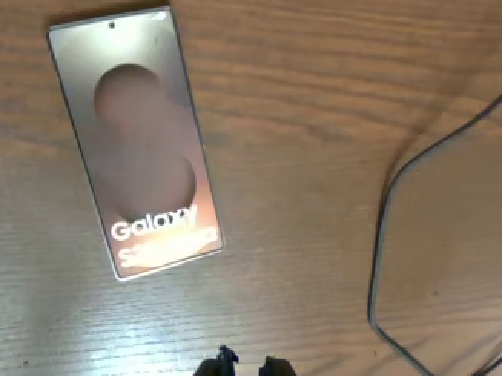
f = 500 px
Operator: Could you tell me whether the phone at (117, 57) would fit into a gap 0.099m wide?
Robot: yes
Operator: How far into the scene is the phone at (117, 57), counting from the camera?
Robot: approximately 30cm
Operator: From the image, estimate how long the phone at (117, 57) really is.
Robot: approximately 16cm
